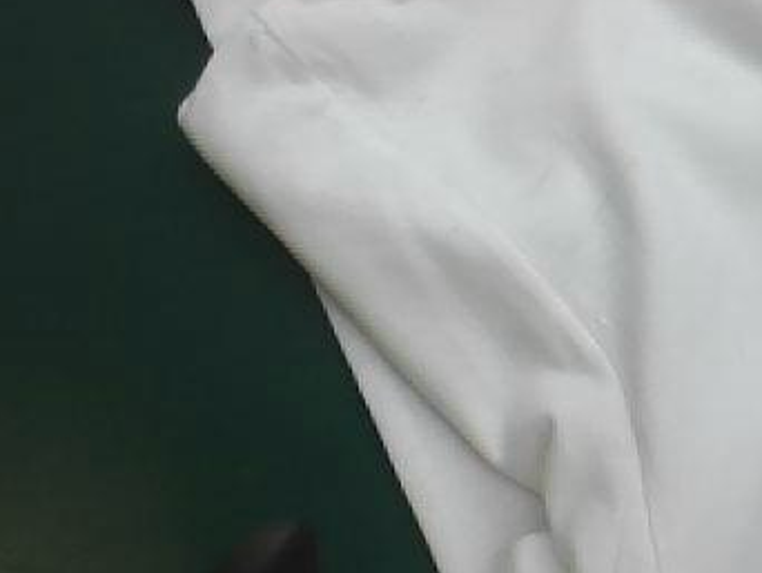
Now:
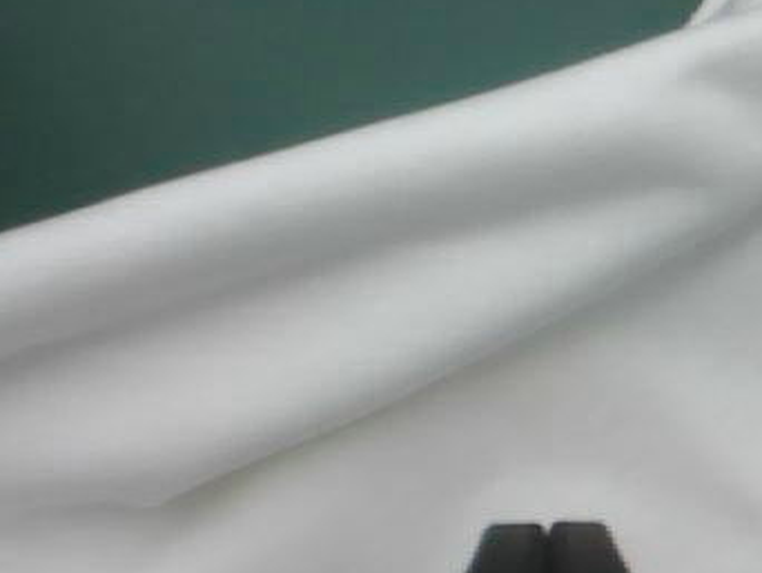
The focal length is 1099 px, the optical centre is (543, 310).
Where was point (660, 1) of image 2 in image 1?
out of view
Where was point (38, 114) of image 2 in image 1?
out of view
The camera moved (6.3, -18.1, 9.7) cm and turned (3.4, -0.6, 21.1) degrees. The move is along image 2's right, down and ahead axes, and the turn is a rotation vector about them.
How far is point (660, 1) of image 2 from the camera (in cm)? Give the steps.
In image 1: out of view, so can't triangulate
Depth by eye ≈ 23.7 cm
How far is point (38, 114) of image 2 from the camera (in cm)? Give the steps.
In image 1: out of view, so can't triangulate
Depth by eye ≈ 22.9 cm
